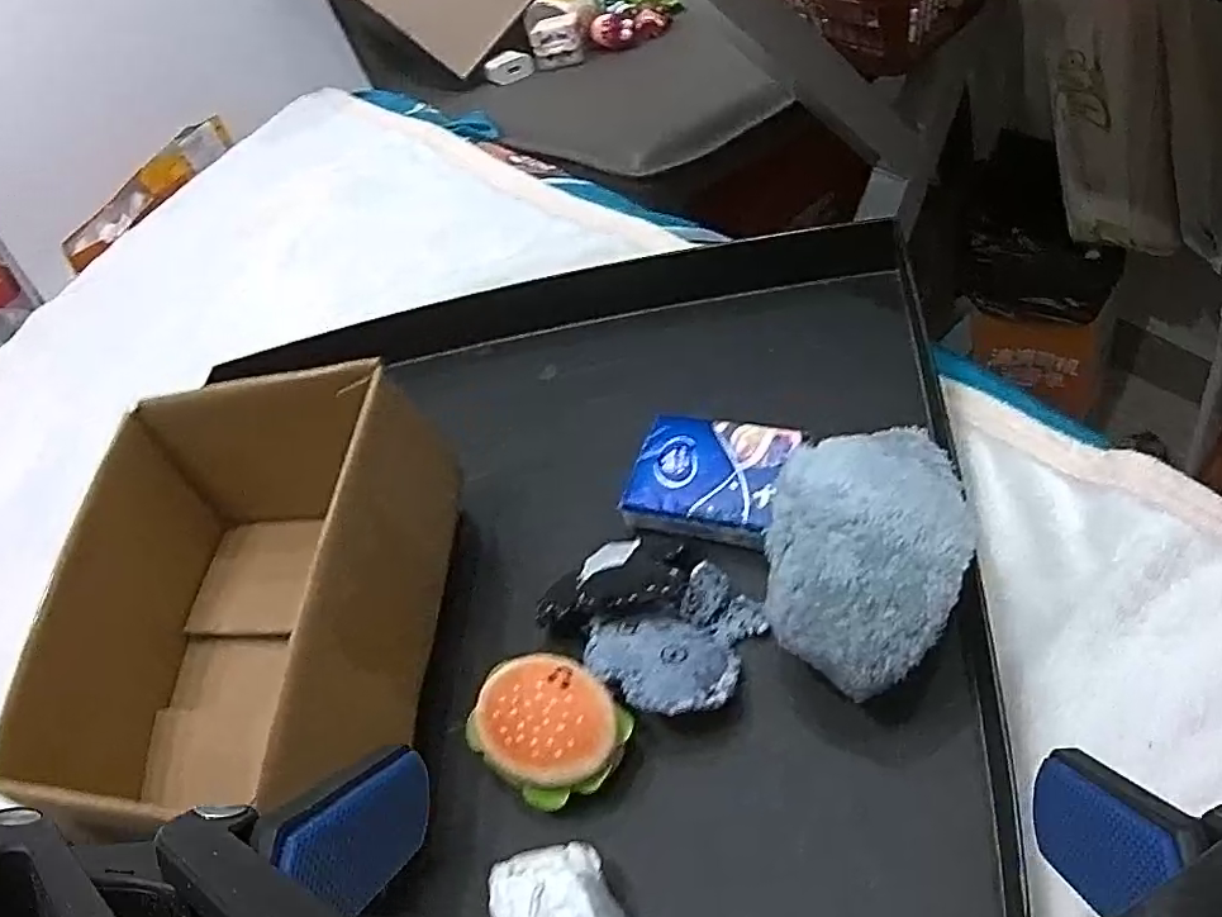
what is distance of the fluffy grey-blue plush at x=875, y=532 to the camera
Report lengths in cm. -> Its depth is about 29.3 cm.
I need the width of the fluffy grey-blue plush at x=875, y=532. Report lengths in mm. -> About 65 mm across.
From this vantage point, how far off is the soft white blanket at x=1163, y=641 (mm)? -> 312 mm or so.
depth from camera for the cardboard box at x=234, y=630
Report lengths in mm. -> About 397 mm.
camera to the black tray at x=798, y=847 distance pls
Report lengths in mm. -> Approximately 311 mm.
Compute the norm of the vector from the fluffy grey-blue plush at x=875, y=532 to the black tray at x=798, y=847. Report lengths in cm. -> roughly 11.2 cm
